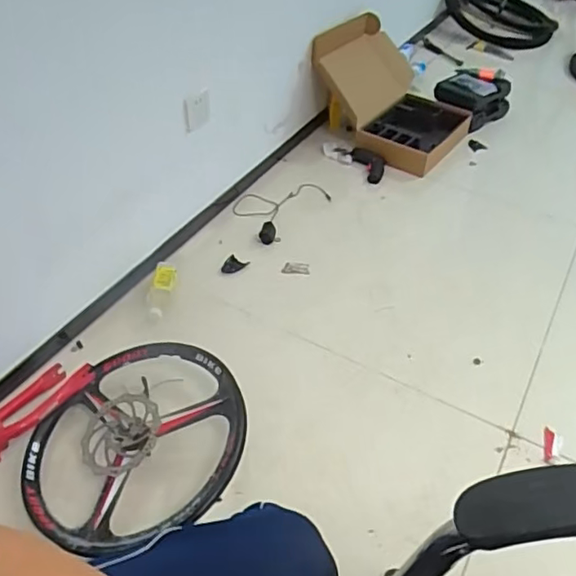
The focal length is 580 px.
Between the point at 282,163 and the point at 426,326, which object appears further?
the point at 282,163

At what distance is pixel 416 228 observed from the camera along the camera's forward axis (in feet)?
5.374

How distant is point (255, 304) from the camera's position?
141.4cm

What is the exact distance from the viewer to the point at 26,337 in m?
1.225

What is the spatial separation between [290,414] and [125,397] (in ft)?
1.177

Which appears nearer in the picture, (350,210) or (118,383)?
(118,383)

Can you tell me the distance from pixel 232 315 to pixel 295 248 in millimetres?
303

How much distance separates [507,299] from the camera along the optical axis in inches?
56.54

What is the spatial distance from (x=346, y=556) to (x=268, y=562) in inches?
24.27

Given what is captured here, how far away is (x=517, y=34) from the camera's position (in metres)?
2.533

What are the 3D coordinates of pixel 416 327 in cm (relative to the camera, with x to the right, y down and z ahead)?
(30.1, 9.3, 135.6)

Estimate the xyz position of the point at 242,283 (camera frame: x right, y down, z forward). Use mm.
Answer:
(-115, -11, 1471)

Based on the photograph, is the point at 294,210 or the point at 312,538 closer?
the point at 312,538

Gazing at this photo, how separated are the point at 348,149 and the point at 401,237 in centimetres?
50.3

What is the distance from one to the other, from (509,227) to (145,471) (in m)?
1.169

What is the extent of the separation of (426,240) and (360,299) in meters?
0.316

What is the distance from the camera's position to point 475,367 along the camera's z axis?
129.6 centimetres

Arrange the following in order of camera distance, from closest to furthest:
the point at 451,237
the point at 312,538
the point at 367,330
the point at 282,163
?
the point at 312,538 < the point at 367,330 < the point at 451,237 < the point at 282,163

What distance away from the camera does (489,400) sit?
1246 millimetres

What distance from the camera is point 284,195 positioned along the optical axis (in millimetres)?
1781

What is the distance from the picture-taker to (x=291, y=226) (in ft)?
5.479

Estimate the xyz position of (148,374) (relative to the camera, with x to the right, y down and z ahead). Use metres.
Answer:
(-0.292, 0.181, 1.216)

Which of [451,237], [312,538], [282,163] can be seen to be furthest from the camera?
[282,163]
